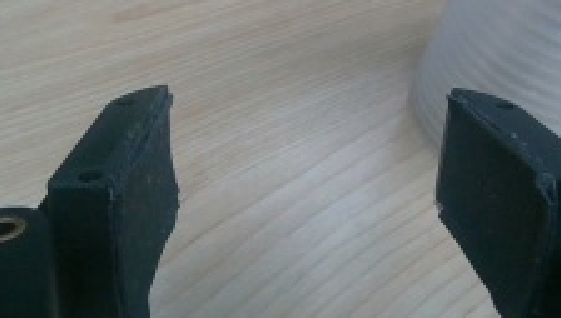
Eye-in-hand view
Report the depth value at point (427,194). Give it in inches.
7.4 in
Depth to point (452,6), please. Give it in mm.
174 mm
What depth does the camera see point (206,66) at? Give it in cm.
21.1 cm
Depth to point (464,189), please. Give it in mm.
99 mm
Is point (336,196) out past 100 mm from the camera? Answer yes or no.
yes
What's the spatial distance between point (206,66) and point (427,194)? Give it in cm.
9.5 cm
